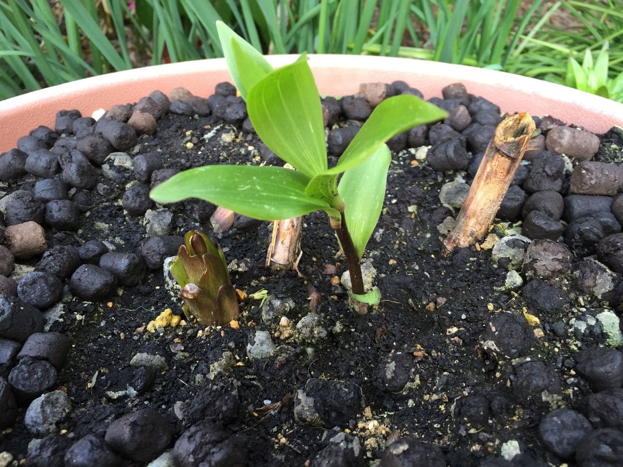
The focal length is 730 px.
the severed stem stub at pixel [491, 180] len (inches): 2.8
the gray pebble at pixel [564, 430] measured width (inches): 0.7
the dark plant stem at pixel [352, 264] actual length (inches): 1.6
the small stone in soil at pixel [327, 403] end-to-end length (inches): 1.0
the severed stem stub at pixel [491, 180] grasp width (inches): 0.6
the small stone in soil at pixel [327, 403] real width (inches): 0.7
